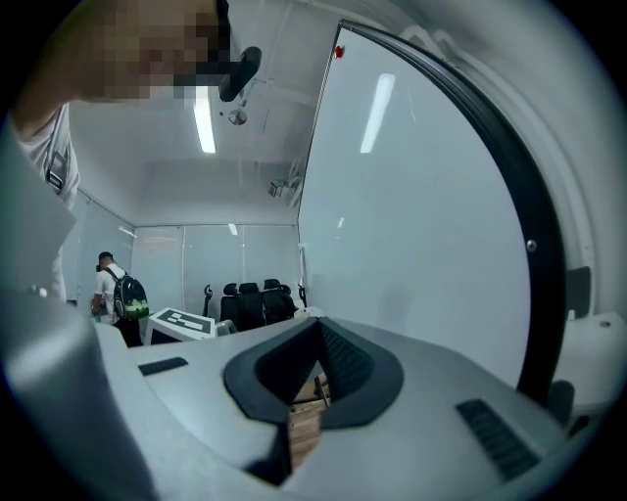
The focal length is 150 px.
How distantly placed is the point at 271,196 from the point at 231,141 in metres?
1.401

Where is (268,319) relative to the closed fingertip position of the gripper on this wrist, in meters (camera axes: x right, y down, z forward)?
(-0.811, 1.204, 2.276)

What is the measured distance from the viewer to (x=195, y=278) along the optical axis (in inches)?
90.24

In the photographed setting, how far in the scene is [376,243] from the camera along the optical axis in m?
0.191

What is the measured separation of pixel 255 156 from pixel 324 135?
306.2 cm

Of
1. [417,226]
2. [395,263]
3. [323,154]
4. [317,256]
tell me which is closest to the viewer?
[417,226]

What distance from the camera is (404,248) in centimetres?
14.0

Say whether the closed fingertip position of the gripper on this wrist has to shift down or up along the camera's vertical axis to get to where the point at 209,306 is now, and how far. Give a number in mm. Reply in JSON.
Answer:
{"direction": "down", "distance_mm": 1041}

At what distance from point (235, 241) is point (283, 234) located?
1.002 metres

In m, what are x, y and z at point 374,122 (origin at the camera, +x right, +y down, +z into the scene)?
(0.073, -0.155, 0.143)

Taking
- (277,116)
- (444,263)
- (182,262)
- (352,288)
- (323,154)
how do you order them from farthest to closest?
(182,262) → (277,116) → (323,154) → (352,288) → (444,263)

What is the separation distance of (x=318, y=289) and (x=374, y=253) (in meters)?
0.458

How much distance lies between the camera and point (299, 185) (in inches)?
104.79

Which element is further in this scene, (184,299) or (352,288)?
(184,299)

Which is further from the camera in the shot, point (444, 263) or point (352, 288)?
point (352, 288)

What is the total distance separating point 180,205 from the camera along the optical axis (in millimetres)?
2330

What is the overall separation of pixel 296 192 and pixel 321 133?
2600 millimetres

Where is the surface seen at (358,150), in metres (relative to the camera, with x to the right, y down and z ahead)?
(0.065, -0.149, 0.196)

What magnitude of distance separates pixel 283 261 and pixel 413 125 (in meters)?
3.053

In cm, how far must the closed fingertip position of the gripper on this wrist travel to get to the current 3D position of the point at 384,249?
12.7

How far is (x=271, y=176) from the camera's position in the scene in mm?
3171

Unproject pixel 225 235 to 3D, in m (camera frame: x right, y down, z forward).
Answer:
(-1.778, -0.252, 2.664)

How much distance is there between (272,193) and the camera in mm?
3085

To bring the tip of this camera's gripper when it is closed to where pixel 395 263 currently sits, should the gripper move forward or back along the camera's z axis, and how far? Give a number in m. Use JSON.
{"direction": "forward", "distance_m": 0.051}

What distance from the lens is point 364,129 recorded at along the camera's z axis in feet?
0.545

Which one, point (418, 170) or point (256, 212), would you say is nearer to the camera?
point (418, 170)

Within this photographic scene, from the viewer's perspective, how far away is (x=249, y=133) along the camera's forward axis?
6.794 feet
